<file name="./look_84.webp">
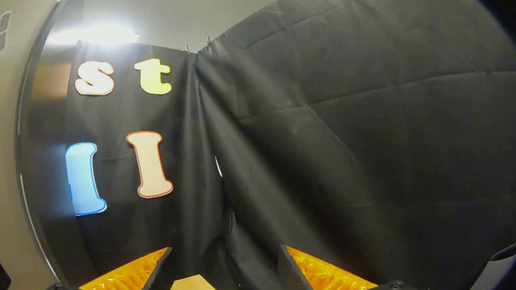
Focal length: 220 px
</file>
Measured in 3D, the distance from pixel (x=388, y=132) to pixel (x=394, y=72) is 0.201 m.
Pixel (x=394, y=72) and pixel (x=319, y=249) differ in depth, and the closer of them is pixel (x=394, y=72).
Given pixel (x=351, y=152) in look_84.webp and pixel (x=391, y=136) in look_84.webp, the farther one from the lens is pixel (x=351, y=152) in look_84.webp.
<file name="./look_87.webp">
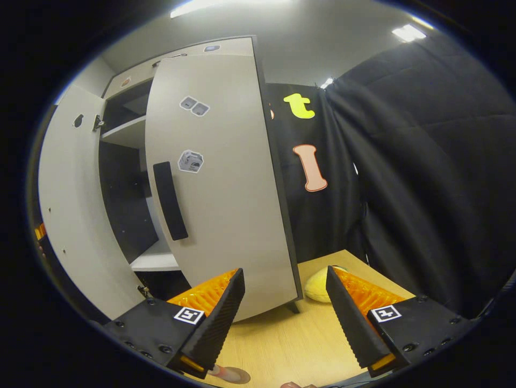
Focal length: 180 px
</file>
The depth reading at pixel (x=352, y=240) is 0.985 m.
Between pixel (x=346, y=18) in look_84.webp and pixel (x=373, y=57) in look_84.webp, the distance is 0.199 m.
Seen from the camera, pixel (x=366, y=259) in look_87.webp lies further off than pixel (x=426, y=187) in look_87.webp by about 0.477 m.
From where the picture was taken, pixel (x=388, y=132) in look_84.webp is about 0.520 m away.
